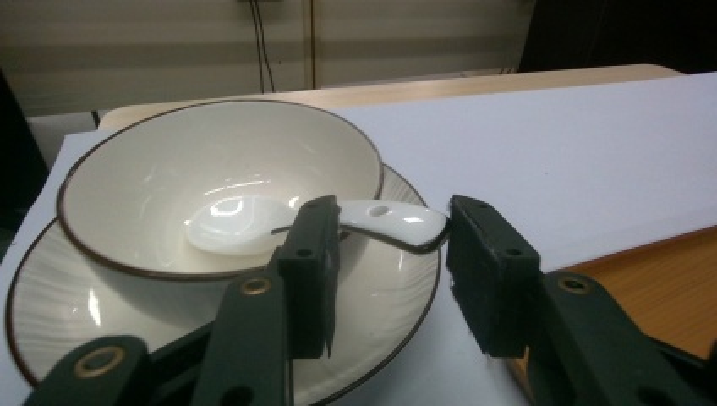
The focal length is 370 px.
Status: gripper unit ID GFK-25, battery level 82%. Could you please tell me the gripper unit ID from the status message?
The gripper unit ID is GFK-25.
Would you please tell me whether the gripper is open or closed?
The gripper is open.
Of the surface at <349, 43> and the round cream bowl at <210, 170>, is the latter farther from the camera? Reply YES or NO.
NO.
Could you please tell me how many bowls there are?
One bowl.
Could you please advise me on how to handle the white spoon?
Grip the handle gently; avoid dropping it.
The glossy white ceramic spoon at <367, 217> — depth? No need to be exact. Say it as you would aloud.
Ten centimetres.
